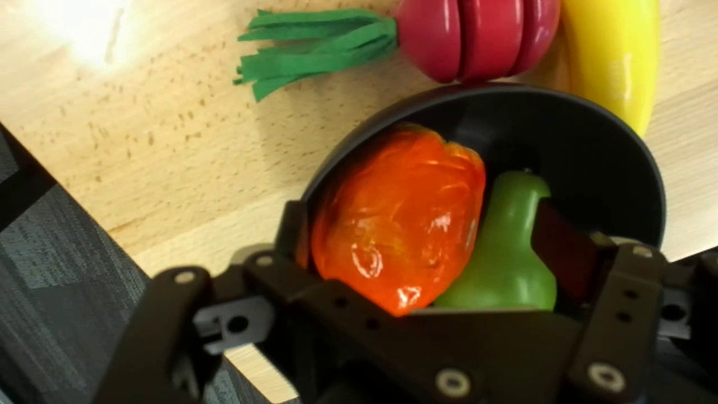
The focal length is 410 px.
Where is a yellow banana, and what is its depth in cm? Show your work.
Location: (617, 62)
Edges: (557, 62), (658, 69)
Size in pixels = sqrt((658 - 557)^2 + (69 - 62)^2) = 101 px
Actual size ≈ 4.3 cm
Distance = focal length * actual size / size in pixels = 410 * 4.3 / 101 = 17.5 cm
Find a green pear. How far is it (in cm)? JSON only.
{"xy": [512, 247], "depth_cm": 19.4}
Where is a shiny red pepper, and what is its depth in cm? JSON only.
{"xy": [398, 218], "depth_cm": 16.3}
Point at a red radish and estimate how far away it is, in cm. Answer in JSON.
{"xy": [493, 39], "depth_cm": 15.2}
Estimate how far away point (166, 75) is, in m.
0.201
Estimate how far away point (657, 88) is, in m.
0.210
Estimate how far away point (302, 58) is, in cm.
17.4
